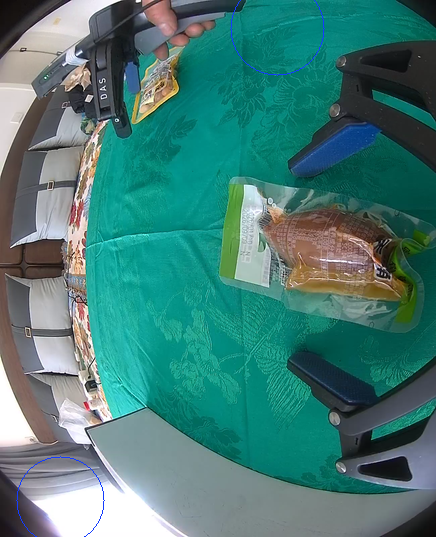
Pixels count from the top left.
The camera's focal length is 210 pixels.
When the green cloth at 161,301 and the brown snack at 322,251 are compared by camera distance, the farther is the green cloth.
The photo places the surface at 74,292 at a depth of 27.4 inches.
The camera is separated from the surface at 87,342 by 24.7 inches.
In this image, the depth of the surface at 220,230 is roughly 5.8 inches.
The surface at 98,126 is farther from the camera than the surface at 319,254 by 24.8 inches.
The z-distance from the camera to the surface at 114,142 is 11.9 inches.
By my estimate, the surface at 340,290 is 3.5 inches from the camera.
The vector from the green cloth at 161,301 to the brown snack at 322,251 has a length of 6.1 inches.
